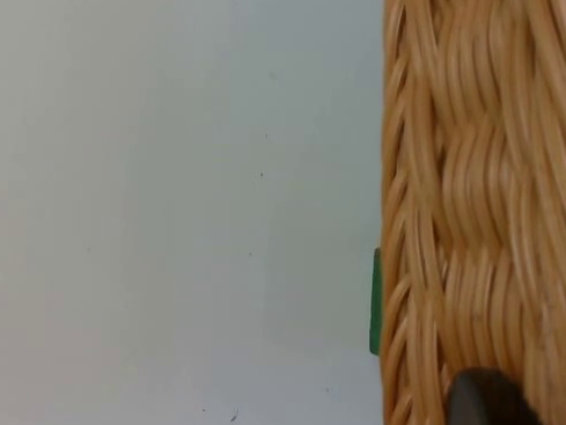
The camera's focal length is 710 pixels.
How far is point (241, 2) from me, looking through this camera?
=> ~31.6 centimeters.
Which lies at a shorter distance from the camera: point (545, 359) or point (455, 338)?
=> Point (545, 359).
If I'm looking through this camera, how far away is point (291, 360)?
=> ~31.6 centimeters.
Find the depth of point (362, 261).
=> ~34.1 centimeters.
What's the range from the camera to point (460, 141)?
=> ~12.3 centimeters.
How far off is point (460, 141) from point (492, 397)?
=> ~4.3 centimeters.
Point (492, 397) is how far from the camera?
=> ~10.4 centimeters.
